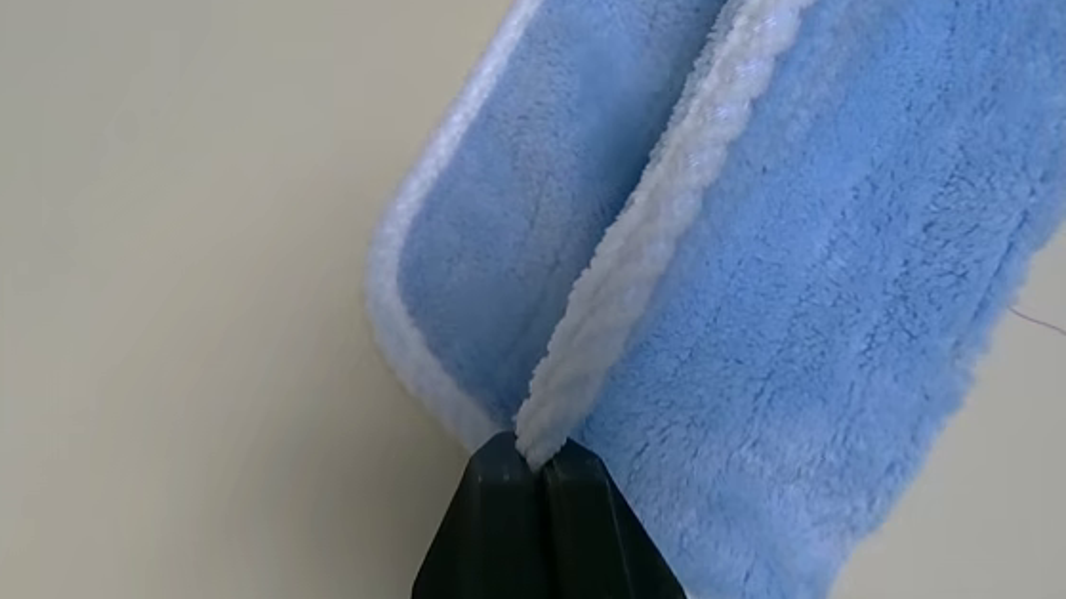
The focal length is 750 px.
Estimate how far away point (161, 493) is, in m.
0.192
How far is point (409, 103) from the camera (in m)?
0.186
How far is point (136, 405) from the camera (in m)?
0.197
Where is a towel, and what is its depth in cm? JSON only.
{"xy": [687, 290], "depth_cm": 13.4}
